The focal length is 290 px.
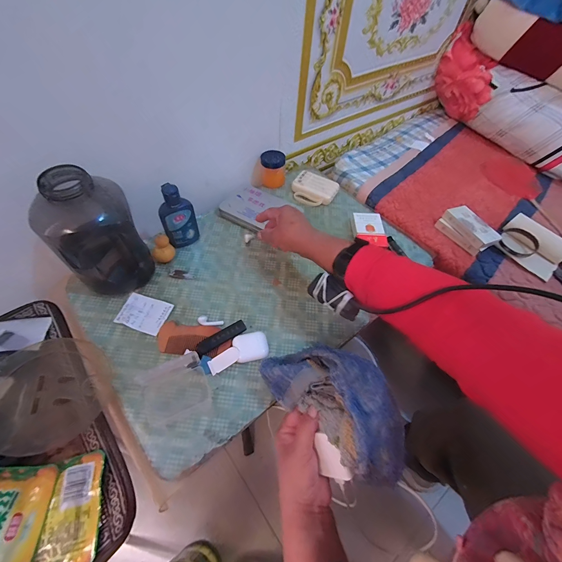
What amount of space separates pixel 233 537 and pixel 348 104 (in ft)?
3.596

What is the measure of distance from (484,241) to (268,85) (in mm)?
535

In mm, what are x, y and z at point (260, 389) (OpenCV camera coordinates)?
(-30, 159, 419)

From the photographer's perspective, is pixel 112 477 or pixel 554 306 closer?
pixel 112 477

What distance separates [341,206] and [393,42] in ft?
1.350

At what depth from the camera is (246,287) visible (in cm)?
51.7

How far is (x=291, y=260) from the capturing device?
0.563 m

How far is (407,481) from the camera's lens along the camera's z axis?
742 millimetres

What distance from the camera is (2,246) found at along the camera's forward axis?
500 mm

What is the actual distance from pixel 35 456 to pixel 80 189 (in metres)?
0.325

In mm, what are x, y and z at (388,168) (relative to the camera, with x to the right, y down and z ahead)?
(280, -292, 749)

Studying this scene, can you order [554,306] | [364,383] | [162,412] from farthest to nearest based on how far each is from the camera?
[554,306] > [162,412] > [364,383]

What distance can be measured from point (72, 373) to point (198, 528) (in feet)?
1.847

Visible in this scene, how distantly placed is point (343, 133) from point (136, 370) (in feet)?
2.480

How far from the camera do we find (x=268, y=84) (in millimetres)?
589

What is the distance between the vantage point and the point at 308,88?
0.613m

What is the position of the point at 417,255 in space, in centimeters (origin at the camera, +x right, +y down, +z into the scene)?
(28.0, -5.2, 58.9)

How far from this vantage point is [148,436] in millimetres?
381

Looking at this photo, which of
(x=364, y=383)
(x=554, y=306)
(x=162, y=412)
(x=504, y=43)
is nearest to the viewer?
(x=364, y=383)

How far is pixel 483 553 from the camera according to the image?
244mm

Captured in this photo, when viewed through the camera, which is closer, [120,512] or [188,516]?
[120,512]

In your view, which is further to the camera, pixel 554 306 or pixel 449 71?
pixel 449 71

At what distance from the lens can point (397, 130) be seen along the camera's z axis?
885 mm
